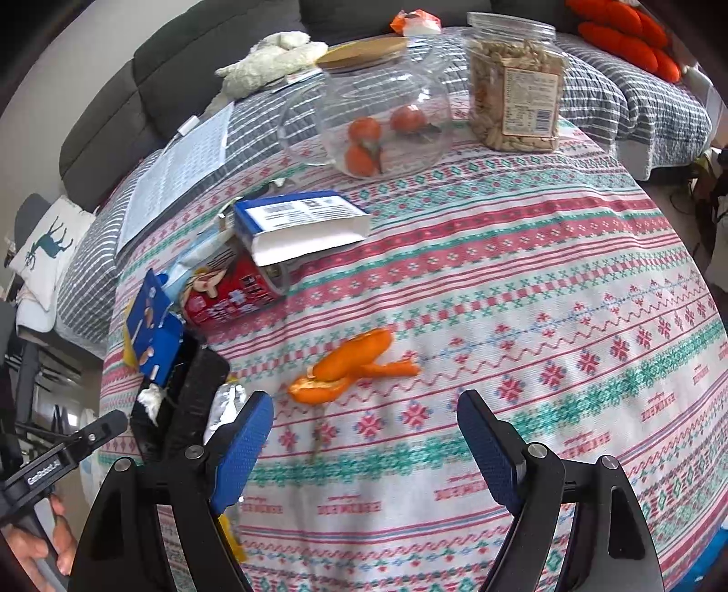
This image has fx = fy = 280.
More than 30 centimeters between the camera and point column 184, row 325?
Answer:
Nope
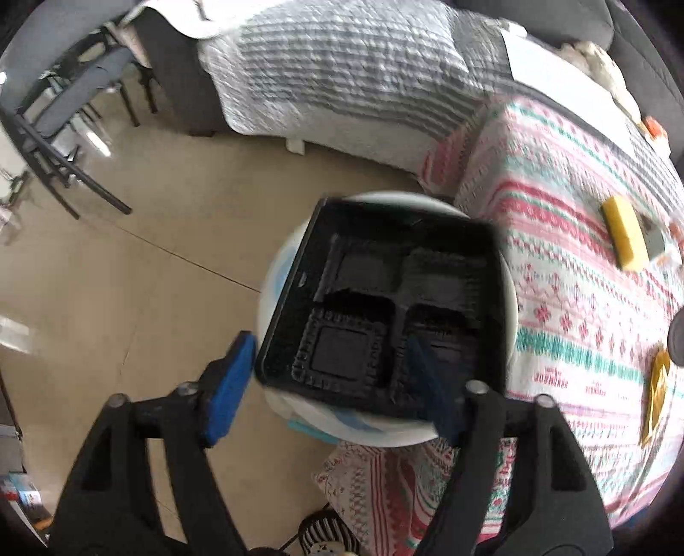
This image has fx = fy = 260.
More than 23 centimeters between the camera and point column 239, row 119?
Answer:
Yep
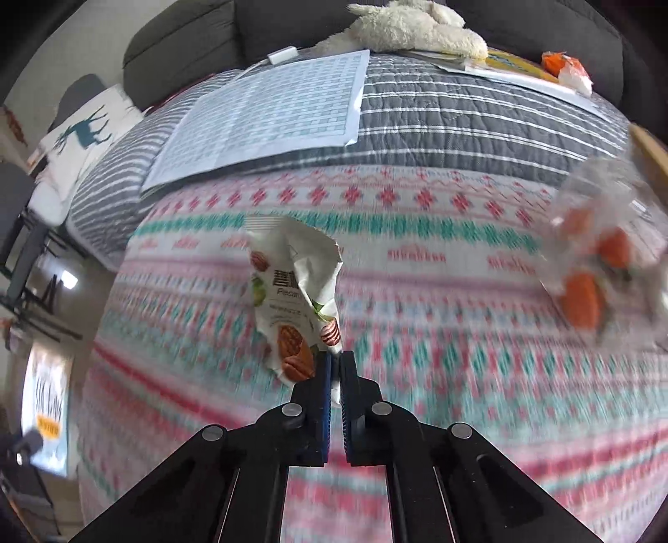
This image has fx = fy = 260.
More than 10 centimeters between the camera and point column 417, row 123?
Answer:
Yep
